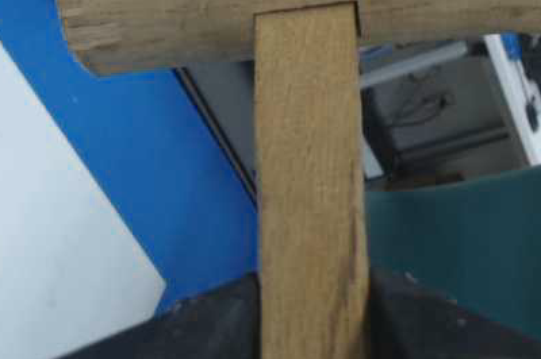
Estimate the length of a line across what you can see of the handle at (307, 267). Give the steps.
True size ≈ 1.7 cm
Endpoints: (261, 269), (368, 266)
Size in pixels = √((368 - 261)² + (269 - 266)²) = 107 px
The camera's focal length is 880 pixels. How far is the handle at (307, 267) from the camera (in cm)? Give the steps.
Distance from the camera = focal length · true size / size in pixels = 880 · 1.7 / 107 = 14.0 cm
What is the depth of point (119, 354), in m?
0.090
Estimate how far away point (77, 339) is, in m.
0.428
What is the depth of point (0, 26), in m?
0.439
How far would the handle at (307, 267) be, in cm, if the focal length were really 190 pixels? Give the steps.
Distance from the camera = focal length · true size / size in pixels = 190 · 1.7 / 107 = 3.0 cm
